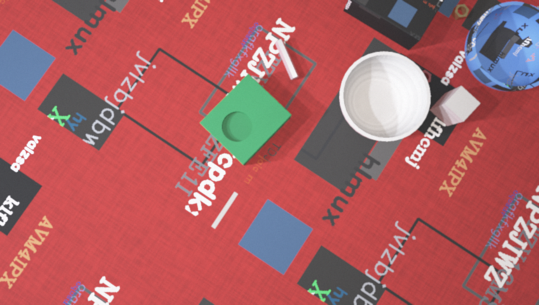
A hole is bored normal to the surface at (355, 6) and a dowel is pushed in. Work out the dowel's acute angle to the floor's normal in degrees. 89°
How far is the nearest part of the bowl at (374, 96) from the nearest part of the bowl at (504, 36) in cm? 4.7 cm
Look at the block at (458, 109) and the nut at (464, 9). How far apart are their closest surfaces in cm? 7.7 cm
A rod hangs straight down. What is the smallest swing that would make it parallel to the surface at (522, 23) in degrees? 29°
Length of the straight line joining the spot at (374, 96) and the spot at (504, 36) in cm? 14.7 cm
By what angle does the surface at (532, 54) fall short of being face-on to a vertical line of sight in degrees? 49°
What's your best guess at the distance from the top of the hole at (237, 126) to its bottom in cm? 0.4 cm
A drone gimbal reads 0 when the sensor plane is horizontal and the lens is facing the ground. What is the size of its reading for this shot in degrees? 4°
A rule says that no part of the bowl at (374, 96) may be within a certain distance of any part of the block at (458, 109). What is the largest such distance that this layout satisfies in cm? 1.4 cm
